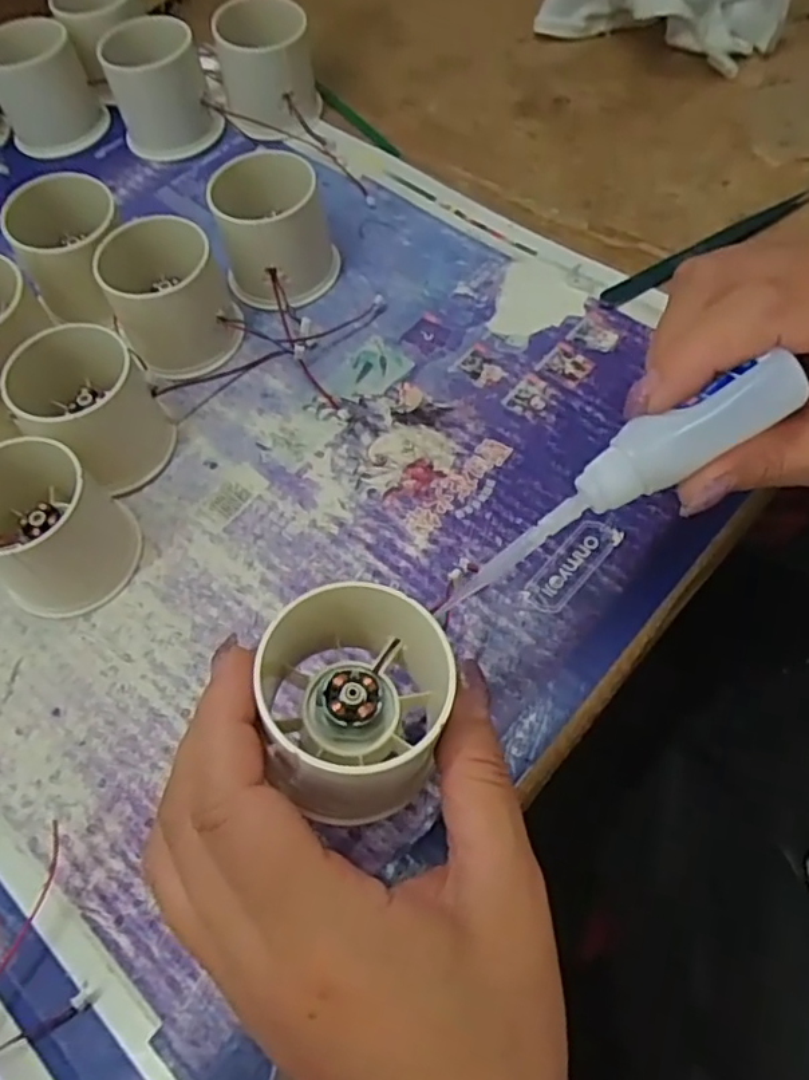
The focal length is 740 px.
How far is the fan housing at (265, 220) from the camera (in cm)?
35.8
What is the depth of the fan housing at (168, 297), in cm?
34.5
